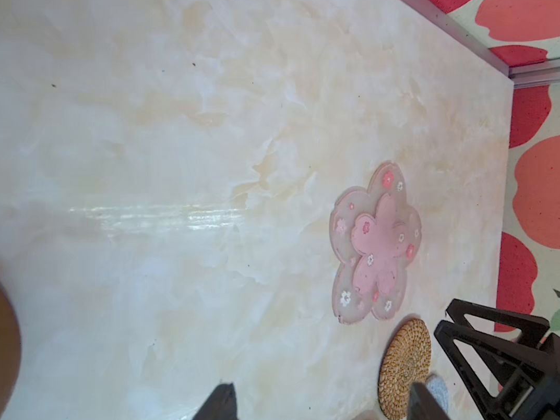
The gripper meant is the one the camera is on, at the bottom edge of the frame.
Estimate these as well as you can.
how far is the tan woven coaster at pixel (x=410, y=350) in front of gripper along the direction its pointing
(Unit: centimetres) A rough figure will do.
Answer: about 23 cm
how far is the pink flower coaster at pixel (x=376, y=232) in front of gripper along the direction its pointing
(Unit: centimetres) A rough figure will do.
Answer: about 24 cm
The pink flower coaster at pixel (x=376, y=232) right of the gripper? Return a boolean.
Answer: true
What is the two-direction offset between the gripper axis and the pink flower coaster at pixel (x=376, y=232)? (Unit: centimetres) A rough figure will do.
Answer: right 6 cm / down 10 cm
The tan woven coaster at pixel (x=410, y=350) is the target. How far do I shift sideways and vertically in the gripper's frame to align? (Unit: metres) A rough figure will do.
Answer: right 0.11 m / down 0.25 m
